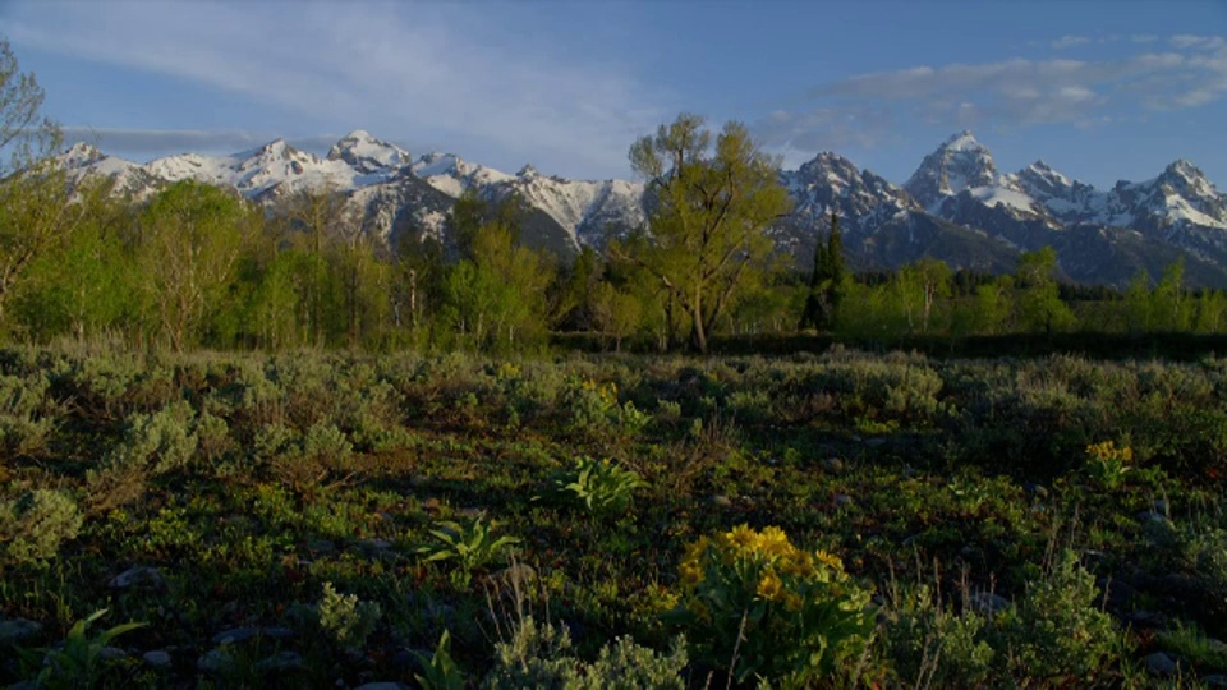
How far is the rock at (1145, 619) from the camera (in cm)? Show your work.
Opposite edges: (1128, 616), (1167, 621)
Physical span ≈ 21.1 cm
Apparent span = √((1167 - 1128)² + (621 - 616)²) = 39 px
Focal length ≈ 680 px
Depth = focal length · physical span / apparent span = 680 · 21.1 / 39 = 367.9 cm
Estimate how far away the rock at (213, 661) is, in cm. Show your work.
Opposite edges: (197, 661), (233, 661)
Physical span ≈ 15.5 cm
Apparent span = 233 - 197 = 36 px
Depth = focal length · physical span / apparent span = 680 · 15.5 / 36 = 292.8 cm
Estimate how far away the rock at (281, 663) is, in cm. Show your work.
Opposite edges: (257, 664), (304, 660)
Physical span ≈ 20.4 cm
Apparent span = √((304 - 257)² + (664 - 660)²) = 47 px
Depth = focal length · physical span / apparent span = 680 · 20.4 / 47 = 295.1 cm
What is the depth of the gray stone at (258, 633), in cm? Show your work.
Opposite edges: (213, 638), (292, 630)
Physical span ≈ 37.7 cm
Apparent span = √((292 - 213)² + (638 - 630)²) = 79 px
Depth = focal length · physical span / apparent span = 680 · 37.7 / 79 = 324.5 cm
